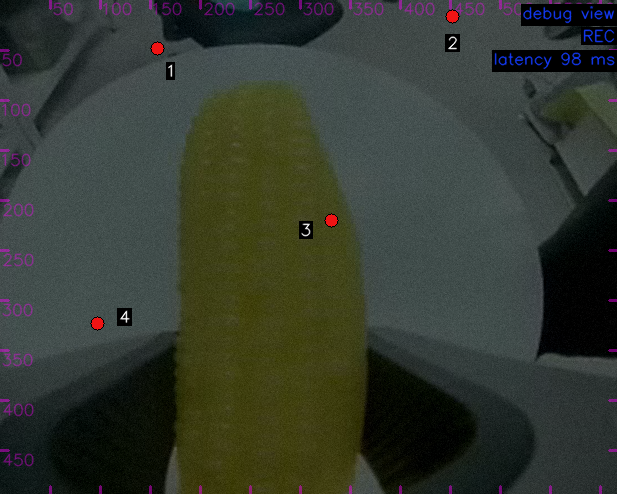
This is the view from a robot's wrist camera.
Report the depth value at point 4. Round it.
9 inches

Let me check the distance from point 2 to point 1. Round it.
78 inches

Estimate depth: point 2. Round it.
77 inches

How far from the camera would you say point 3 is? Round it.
4 inches

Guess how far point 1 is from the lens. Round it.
53 inches

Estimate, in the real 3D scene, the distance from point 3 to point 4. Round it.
8 inches

